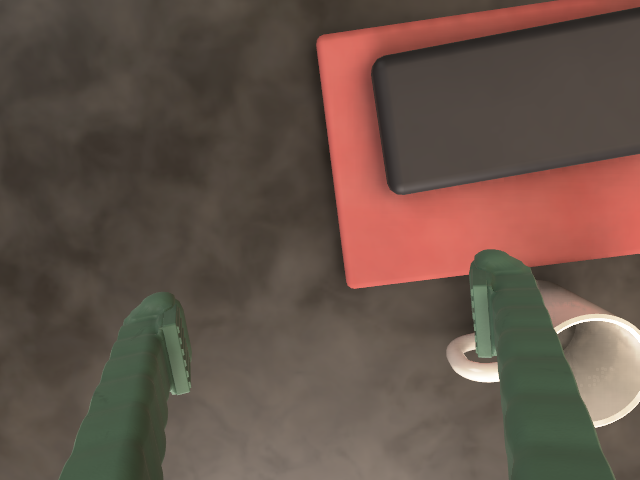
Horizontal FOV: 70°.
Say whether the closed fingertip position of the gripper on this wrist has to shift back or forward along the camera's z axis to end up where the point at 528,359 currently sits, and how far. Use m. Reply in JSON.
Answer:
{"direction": "back", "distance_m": 0.105}

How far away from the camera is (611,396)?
0.270 m

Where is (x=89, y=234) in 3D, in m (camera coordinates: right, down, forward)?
(-0.162, -0.004, 0.319)

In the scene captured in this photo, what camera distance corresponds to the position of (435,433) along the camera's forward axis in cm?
34.7

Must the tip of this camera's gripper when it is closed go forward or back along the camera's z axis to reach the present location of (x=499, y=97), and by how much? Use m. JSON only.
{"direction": "forward", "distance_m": 0.021}

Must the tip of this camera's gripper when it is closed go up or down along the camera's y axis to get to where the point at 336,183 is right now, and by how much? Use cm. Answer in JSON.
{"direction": "up", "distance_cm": 7.1}

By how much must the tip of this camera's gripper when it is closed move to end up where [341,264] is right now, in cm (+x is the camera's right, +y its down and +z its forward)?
(1.1, -1.8, 9.0)

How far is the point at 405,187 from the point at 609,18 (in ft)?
0.458

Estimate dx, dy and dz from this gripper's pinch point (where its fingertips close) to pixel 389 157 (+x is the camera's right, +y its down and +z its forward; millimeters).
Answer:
(36, -83, 31)

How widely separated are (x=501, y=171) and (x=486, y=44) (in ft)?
0.229

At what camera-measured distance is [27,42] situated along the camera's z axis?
29.4 centimetres

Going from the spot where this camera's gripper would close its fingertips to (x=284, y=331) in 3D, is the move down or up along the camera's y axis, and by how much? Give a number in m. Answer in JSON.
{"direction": "down", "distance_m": 0.032}

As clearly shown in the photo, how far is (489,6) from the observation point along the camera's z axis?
0.938ft

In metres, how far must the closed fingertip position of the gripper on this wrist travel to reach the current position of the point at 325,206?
0.100

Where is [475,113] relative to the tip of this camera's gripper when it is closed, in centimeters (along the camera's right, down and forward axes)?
(8.3, -10.6, 2.3)

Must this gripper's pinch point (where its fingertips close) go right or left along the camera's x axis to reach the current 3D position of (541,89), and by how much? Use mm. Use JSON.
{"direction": "right", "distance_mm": 119}

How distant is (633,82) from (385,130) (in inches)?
5.41

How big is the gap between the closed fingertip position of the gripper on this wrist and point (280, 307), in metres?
0.103

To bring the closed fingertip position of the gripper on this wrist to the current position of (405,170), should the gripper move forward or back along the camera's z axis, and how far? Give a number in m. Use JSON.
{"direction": "forward", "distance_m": 0.030}

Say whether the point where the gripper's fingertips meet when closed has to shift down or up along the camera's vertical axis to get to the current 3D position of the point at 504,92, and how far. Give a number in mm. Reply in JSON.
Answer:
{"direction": "up", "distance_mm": 117}
